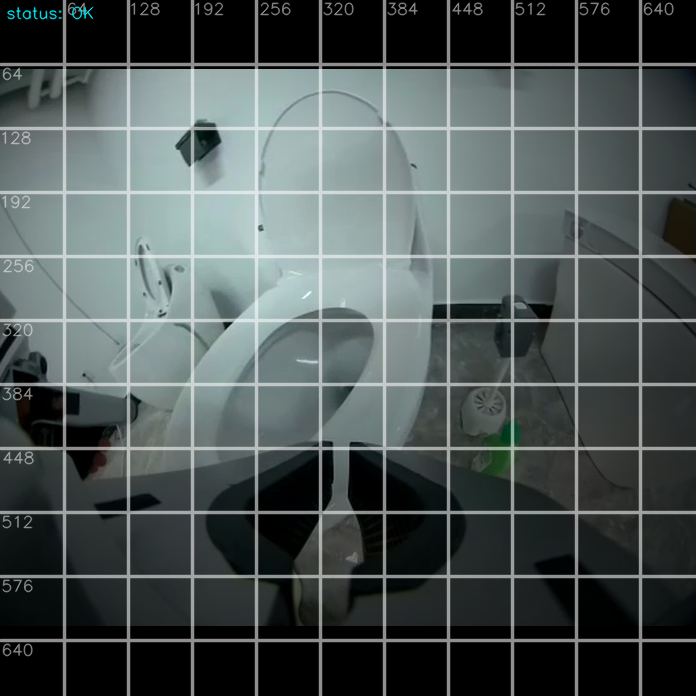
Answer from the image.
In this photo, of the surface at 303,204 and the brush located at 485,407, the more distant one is the brush located at 485,407.
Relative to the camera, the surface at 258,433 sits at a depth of 31 centimetres.
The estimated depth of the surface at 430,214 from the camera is 57 centimetres.
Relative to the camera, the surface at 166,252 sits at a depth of 96 centimetres.
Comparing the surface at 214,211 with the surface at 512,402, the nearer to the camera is the surface at 512,402.
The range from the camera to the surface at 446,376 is 63 centimetres.
